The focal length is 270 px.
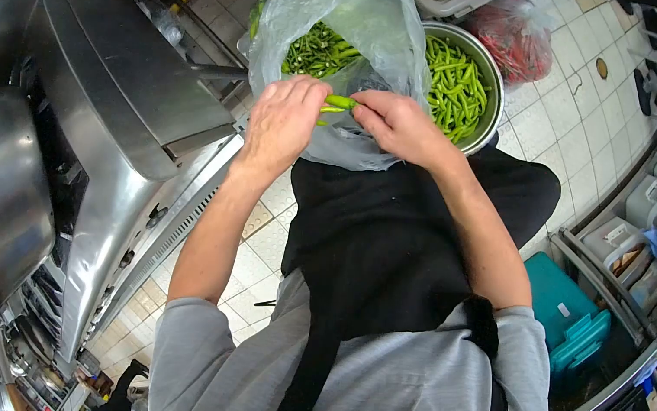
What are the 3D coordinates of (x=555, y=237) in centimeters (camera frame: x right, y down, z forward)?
(119.3, 14.9, 101.2)

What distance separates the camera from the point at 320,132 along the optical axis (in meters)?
0.403

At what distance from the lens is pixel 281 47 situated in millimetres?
340

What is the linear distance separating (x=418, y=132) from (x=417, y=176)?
0.385 ft

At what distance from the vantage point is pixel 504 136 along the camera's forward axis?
892mm

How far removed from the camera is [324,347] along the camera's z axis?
194 mm

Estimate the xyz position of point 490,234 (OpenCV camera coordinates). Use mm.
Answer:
(193, 32, 275)

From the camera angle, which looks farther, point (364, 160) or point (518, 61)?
point (518, 61)

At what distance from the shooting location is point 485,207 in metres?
0.286

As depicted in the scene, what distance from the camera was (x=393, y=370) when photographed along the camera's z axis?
179 millimetres

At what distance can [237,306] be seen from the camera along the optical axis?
4.788ft

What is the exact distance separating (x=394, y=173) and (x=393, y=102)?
0.132m

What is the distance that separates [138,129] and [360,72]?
356mm

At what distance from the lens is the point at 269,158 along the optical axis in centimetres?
31.9

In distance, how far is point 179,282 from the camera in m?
0.301

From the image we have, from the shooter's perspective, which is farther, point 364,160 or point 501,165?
point 501,165

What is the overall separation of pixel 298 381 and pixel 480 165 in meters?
0.703

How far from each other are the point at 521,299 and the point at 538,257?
122.5cm

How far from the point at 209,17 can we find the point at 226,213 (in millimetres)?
1049

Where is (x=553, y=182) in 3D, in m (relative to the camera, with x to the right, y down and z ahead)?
(0.505, -0.060, 0.437)
